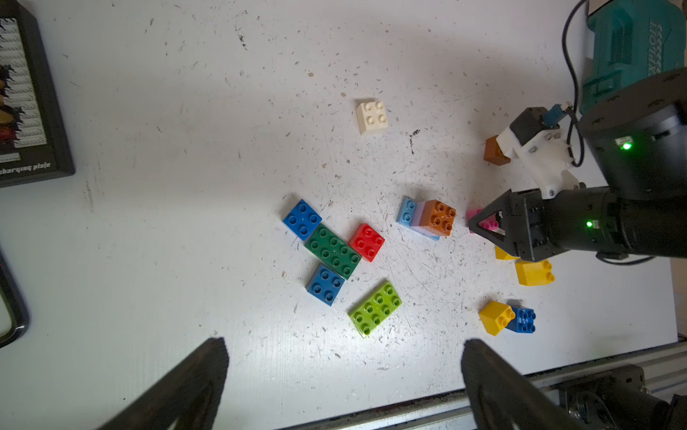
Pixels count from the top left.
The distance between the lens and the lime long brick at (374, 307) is 29.3 centimeters.
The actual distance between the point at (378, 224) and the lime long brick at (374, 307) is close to 9.4 centimeters.
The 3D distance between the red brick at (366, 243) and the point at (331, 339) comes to 11.2 centimeters.
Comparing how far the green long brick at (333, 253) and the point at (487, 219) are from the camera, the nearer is the green long brick at (333, 253).
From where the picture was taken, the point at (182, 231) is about 25.1 centimeters away.
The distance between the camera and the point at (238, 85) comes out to 27.5 centimeters.
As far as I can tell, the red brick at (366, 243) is 28.5 centimeters from the camera.
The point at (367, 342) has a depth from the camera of 29.8 centimeters.
